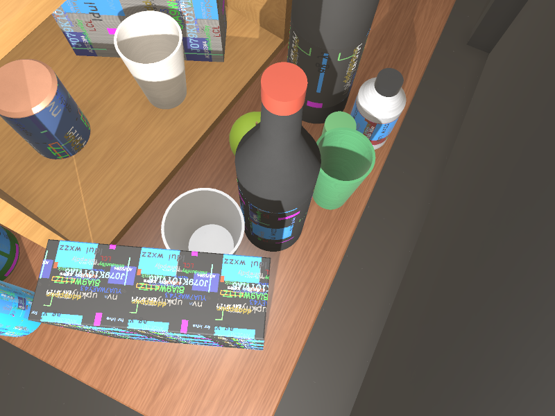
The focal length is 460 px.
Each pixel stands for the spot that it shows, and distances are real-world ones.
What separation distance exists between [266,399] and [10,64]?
0.462m

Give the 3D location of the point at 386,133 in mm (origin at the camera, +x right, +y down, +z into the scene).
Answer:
(138, -95, 578)

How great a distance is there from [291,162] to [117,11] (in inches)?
13.46

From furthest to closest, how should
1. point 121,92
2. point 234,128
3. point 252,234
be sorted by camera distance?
1. point 121,92
2. point 234,128
3. point 252,234

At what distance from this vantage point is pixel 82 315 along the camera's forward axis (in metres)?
0.324

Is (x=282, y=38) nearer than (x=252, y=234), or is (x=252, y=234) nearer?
(x=252, y=234)

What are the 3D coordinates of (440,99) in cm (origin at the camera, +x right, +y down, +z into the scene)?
(58.8, -39.2, 164.9)

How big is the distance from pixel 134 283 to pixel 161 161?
279 millimetres

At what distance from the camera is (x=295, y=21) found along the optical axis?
47.8 cm

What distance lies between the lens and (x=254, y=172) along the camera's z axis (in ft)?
1.231

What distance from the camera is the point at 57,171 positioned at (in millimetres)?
573

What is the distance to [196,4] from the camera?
534 millimetres

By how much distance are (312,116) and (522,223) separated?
0.396 metres

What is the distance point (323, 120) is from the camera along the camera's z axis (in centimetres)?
62.0

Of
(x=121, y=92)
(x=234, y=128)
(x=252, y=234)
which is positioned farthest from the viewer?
(x=121, y=92)

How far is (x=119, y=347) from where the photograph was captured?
521 millimetres

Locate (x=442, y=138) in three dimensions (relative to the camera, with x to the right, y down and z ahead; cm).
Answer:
(57.7, -24.4, 159.6)

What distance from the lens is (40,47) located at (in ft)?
2.077

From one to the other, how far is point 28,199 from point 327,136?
0.372 metres

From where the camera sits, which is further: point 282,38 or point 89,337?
point 282,38

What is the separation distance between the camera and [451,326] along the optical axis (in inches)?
32.66

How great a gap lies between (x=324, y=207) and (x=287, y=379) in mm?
211
